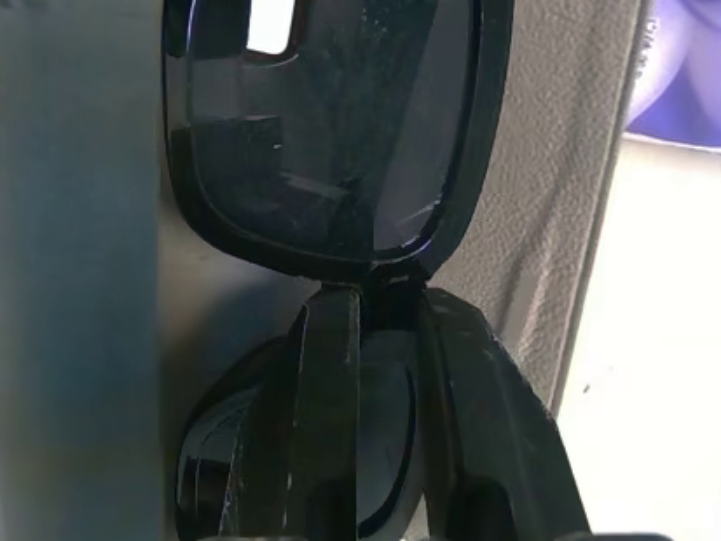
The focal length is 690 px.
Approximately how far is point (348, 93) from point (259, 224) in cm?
2.5

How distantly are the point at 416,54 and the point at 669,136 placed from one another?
8.8 cm

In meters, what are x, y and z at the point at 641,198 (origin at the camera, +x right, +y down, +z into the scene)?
(0.091, -0.024, 0.225)

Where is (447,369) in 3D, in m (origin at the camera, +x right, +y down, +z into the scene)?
(0.012, 0.014, 0.096)

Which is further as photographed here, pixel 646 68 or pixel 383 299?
pixel 646 68

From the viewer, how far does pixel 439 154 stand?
11.4 centimetres

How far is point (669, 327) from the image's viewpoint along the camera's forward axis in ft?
0.909

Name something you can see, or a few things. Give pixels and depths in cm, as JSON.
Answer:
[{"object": "black sunglasses", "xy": [330, 75], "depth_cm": 10.5}]

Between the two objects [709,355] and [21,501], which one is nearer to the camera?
[21,501]

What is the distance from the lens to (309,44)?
0.102 metres

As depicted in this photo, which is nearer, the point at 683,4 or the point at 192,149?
the point at 192,149

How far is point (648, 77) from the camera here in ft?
0.548

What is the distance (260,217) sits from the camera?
110mm

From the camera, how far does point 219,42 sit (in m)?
0.098

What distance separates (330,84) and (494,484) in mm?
63

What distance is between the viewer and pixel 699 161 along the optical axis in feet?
0.798

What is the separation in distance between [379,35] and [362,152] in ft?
0.061

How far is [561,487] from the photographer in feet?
0.265
